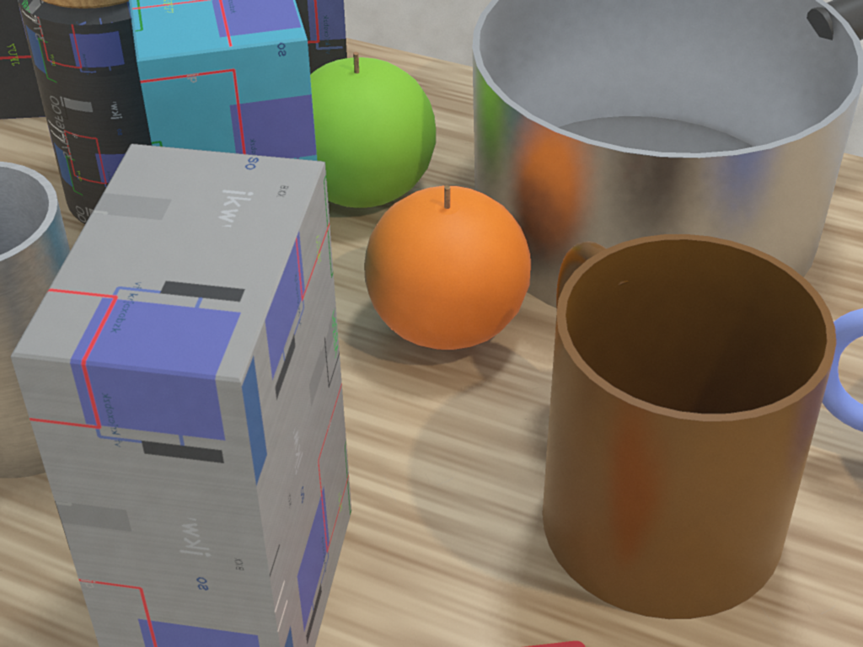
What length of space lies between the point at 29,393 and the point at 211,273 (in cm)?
5.8

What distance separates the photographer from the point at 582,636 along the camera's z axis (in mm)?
482

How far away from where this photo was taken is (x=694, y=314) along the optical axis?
1.655ft

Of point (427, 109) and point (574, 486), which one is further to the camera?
point (427, 109)

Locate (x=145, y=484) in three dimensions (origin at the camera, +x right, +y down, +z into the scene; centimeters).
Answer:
(-8.0, 4.5, 37.8)

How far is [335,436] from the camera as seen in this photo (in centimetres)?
47.4

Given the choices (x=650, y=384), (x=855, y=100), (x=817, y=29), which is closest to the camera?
(x=650, y=384)

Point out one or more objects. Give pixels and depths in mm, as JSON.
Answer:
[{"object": "box", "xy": [196, 402], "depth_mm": 351}]

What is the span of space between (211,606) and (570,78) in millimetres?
376

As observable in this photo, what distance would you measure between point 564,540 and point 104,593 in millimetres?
167

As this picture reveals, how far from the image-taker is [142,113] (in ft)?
1.973

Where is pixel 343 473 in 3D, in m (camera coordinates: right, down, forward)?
(-0.032, 0.055, 0.498)

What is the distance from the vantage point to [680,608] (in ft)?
1.582

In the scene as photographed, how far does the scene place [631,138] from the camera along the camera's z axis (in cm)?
69.9

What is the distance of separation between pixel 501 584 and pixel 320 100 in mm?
247

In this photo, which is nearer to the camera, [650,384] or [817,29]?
[650,384]

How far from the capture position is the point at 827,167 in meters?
0.572

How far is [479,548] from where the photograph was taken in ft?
1.675
